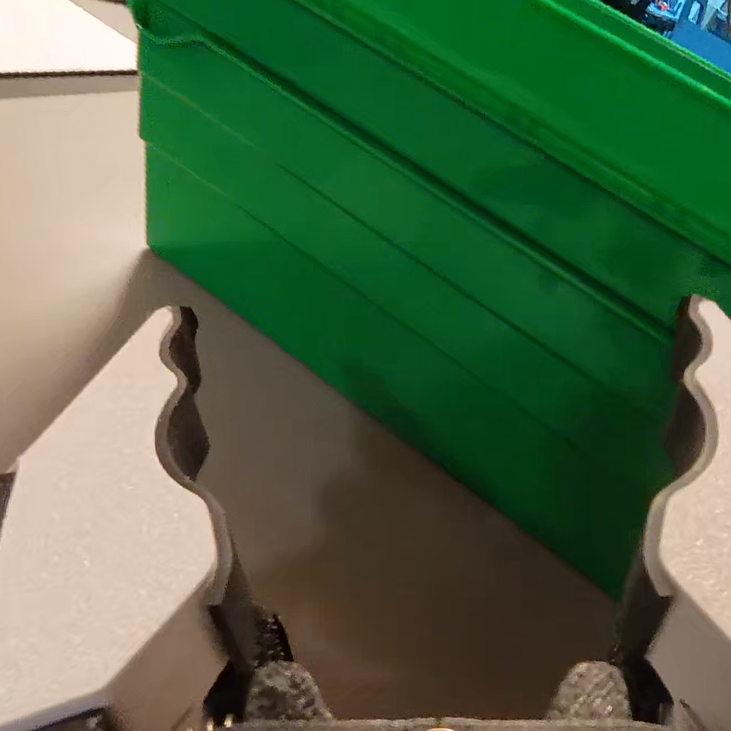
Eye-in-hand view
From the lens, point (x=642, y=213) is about 15.0 cm away.
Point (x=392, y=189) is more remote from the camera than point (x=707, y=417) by 10.2 cm.
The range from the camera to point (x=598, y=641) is 20.0 cm.
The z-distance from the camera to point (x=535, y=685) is 18.1 cm.
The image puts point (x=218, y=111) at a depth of 21.5 cm.
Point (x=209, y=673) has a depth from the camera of 7.4 cm.
